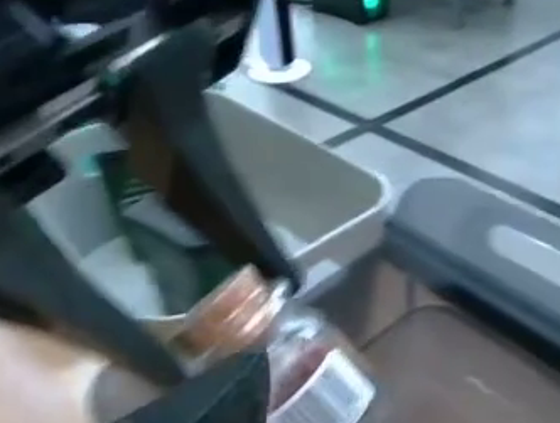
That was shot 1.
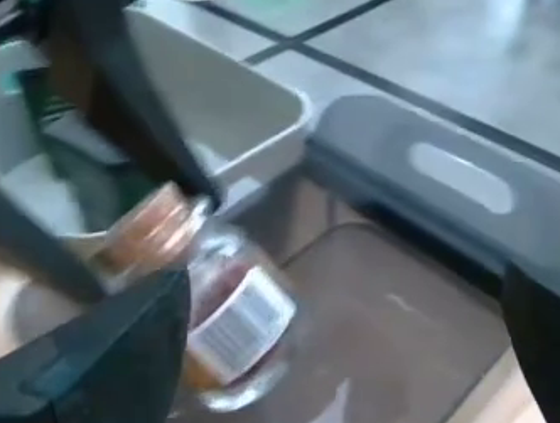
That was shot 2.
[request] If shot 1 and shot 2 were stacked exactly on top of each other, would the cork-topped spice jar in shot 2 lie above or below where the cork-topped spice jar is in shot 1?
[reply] above
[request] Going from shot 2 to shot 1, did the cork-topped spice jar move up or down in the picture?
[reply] down
